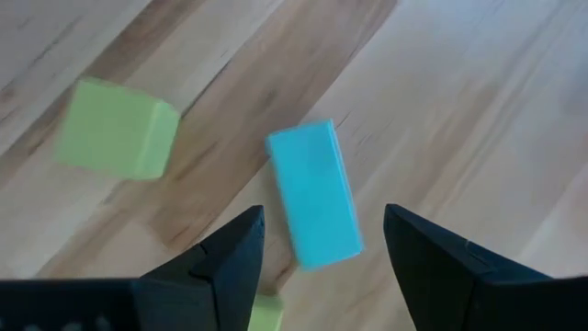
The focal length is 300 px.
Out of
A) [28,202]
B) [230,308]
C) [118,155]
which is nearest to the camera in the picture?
[230,308]

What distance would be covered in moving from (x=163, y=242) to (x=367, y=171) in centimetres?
10.1

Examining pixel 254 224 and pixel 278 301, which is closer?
pixel 254 224

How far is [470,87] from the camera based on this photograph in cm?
15.8

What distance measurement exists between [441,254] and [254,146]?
0.311ft

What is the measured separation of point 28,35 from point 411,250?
176mm

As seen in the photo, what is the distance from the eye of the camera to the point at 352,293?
0.145 m

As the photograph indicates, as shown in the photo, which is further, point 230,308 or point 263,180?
point 263,180

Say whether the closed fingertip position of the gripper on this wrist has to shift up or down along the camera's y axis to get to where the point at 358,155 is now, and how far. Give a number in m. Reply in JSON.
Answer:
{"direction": "up", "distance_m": 0.024}

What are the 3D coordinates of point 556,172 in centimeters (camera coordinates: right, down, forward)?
(14.2, 0.3, 16.3)

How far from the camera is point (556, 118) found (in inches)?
6.47

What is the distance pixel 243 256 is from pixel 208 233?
0.212ft

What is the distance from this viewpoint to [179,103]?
0.137 meters

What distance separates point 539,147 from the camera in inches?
6.39

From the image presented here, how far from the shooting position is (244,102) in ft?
0.462

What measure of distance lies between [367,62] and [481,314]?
0.405ft

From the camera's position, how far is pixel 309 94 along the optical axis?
0.145 meters

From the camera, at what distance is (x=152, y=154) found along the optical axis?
0.380 ft

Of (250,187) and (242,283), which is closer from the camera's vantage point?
(242,283)

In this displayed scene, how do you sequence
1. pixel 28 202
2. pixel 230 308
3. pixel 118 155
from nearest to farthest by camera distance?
pixel 230 308 < pixel 118 155 < pixel 28 202

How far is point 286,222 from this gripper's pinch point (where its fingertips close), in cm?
3.8

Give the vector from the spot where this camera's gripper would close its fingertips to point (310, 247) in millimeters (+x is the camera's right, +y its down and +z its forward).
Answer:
(-6, 16, 20)

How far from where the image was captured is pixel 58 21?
0.130m

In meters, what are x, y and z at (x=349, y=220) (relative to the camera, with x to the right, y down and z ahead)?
(0.022, 0.023, 0.131)

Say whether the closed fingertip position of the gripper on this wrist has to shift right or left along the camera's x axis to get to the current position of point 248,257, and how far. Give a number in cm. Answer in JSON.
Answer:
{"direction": "left", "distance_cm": 2.5}

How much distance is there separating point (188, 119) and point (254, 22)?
56mm

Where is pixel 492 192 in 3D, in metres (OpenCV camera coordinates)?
(0.103, 0.014, 0.157)
